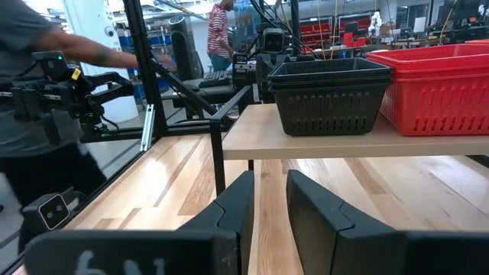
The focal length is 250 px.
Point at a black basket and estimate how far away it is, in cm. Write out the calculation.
Location: (325, 111)
Endpoints: (280, 114), (379, 107)
Size in pixels = √((379 − 280)² + (114 − 107)²) = 99 px
True size ≈ 9.6 cm
Depth = focal length × true size / size in pixels = 250 × 9.6 / 99 = 24.2 cm
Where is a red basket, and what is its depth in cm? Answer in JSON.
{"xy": [435, 106], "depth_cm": 22.3}
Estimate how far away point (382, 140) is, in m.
0.242
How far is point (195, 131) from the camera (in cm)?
80.9
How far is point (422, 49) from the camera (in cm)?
33.7
